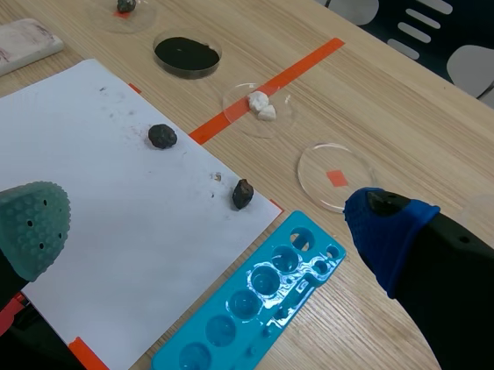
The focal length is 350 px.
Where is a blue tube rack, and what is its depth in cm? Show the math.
Position in the image: (253, 319)
Edge pixels: (215, 292), (270, 346)
Span in pixels = √((270 - 215)² + (346 - 292)²) = 77 px
Real span ≈ 5.0 cm
Distance from the camera = focal length · real span / span in pixels = 350 · 5.0 / 77 = 22.7 cm
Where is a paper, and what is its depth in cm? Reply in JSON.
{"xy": [104, 176], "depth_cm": 33.5}
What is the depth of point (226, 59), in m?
0.466
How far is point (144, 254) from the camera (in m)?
0.301
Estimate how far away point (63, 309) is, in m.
0.266
